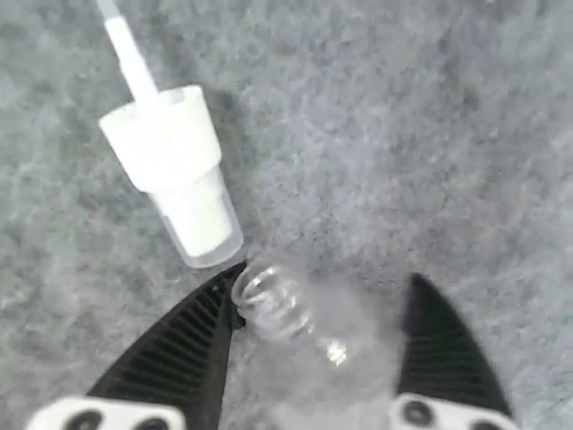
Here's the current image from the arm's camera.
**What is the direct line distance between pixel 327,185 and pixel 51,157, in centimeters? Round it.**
8 cm

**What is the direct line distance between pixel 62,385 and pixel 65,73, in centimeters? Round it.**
10 cm

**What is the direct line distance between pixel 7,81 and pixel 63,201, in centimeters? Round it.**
3 cm

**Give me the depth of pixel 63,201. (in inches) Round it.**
4 in

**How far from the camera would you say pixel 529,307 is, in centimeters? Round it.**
16 cm

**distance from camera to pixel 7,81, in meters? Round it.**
0.10 m

